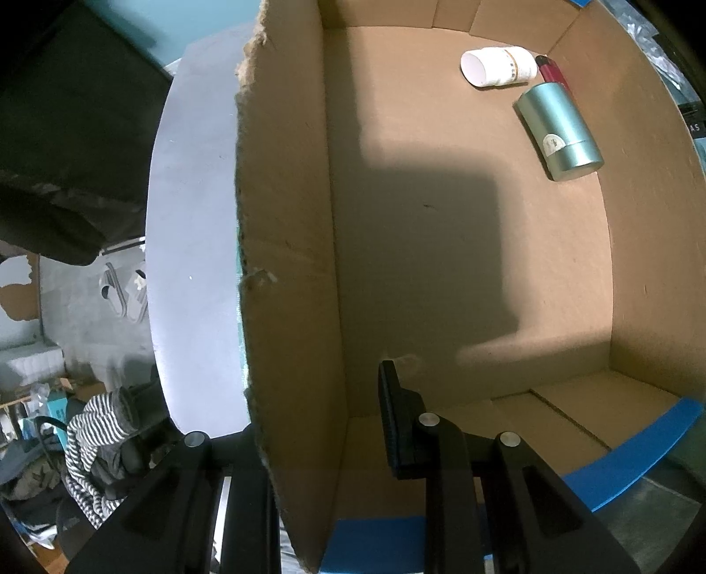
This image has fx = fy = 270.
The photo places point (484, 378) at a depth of 6 inches.
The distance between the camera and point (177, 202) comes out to 6 inches.
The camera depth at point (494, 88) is 5 inches.
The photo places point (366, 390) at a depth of 6 inches.
